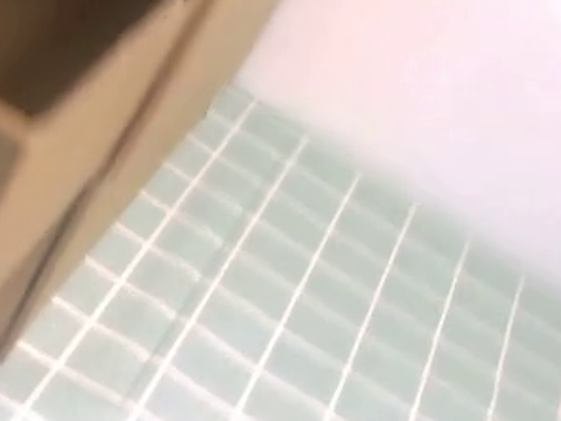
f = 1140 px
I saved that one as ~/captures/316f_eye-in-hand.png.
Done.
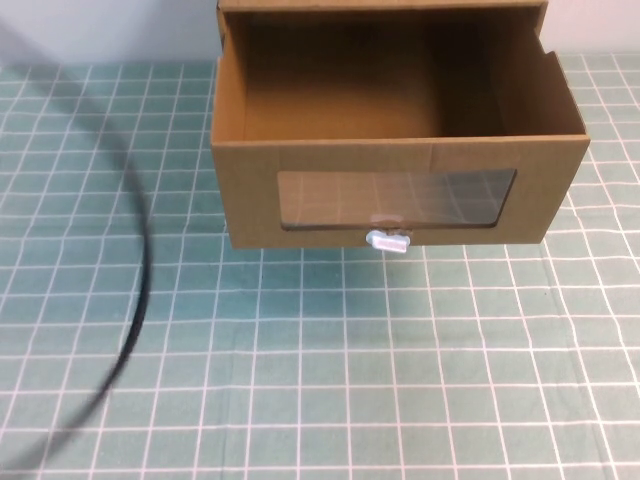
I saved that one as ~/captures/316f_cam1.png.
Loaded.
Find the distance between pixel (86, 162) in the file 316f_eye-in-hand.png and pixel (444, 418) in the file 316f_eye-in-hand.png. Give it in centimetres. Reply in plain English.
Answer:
Around 36.8cm.
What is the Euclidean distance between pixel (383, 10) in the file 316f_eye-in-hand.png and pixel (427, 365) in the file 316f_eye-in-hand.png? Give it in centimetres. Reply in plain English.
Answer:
Best guess: 24.6cm.
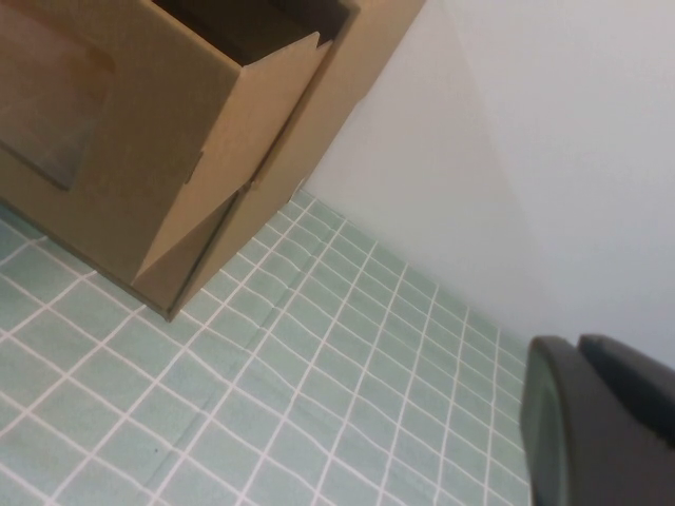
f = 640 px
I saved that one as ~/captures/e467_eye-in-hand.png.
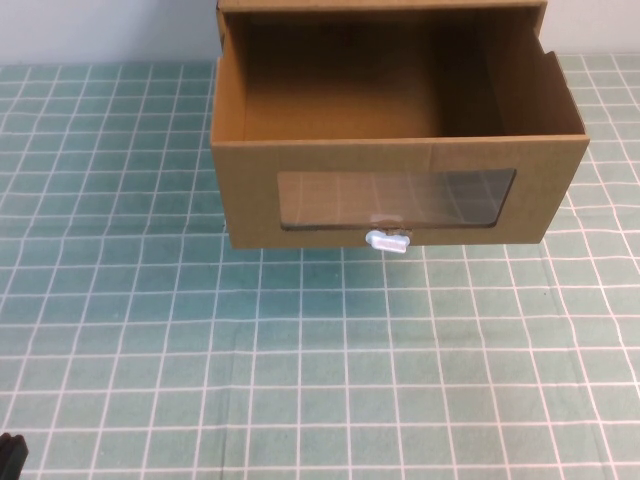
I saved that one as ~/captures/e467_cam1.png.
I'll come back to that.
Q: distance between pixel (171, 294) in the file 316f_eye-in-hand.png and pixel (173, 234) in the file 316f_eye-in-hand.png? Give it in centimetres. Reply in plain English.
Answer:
It's about 5.3cm.
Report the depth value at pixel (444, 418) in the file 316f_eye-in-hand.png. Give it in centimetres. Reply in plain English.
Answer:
Roughly 71.9cm from the viewpoint.
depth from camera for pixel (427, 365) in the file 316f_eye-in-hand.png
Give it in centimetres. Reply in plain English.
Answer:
Estimated at 74.7cm.
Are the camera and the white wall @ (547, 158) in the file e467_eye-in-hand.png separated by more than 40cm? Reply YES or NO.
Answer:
YES
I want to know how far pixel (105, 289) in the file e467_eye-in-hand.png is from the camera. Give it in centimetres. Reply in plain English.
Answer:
Around 51.1cm.
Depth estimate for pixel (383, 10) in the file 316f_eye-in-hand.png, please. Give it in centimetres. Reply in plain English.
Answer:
I'd say 79.5cm.
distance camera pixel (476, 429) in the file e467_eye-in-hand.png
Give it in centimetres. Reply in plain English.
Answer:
Roughly 64.1cm from the viewpoint.
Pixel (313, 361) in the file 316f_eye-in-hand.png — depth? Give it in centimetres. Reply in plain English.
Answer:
I'd estimate 69.8cm.
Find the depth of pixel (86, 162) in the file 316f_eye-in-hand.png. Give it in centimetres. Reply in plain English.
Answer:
Pixel (86, 162) in the file 316f_eye-in-hand.png sits about 43.1cm away.
